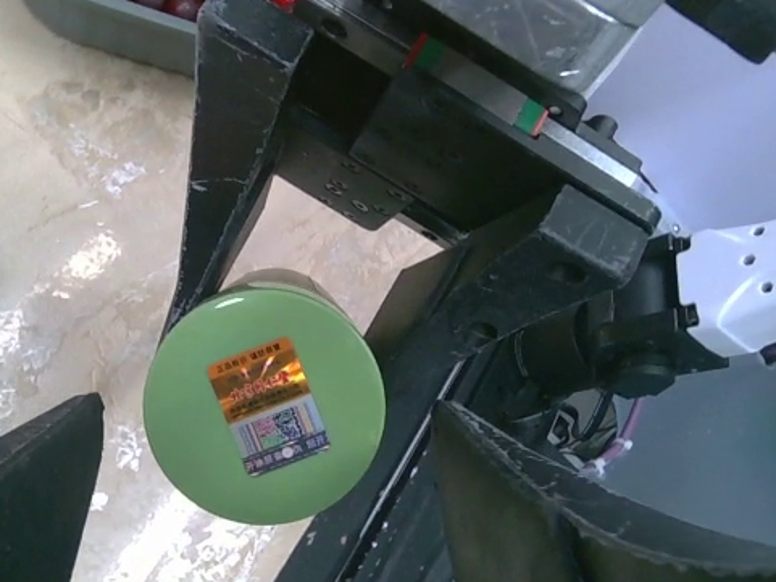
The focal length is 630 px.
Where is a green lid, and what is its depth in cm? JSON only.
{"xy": [268, 453], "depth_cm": 12.8}
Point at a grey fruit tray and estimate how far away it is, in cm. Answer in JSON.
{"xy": [97, 20], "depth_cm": 36.1}
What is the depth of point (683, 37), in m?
0.55
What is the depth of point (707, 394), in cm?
59.1
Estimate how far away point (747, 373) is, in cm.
63.6
